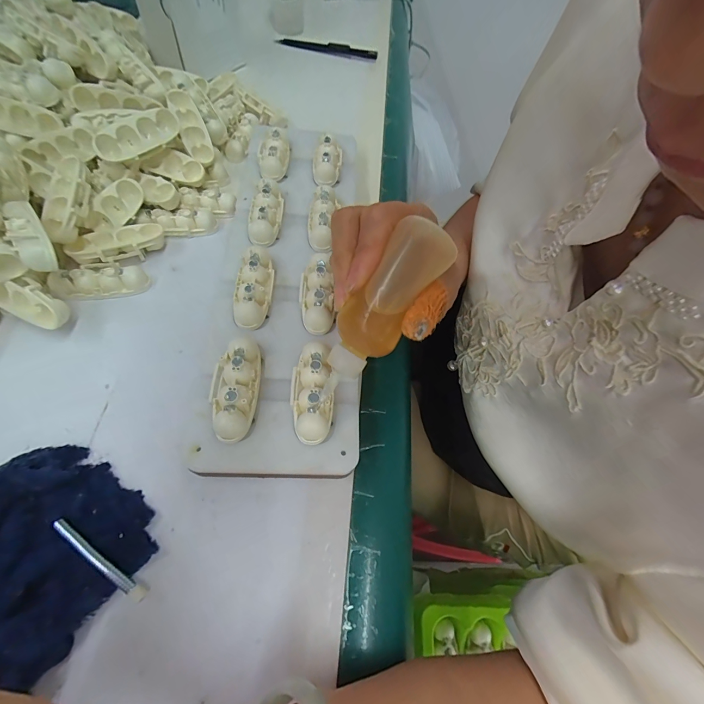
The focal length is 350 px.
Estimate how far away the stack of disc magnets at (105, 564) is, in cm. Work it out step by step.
Endpoints: (53, 523), (144, 598)
True size ~ 5.9 cm
Size in the image = sqrt((144 - 53)**2 + (598 - 523)**2) = 118 px
Distance = focal length * true size / size in the image = 350 * 5.9 / 118 = 17.5 cm
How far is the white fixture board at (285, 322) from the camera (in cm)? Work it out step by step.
Endpoints: (291, 128), (285, 476)
True size ~ 25.7 cm
Size in the image = sqrt((291 - 285)**2 + (476 - 128)**2) = 348 px
Distance = focal length * true size / size in the image = 350 * 25.7 / 348 = 25.8 cm
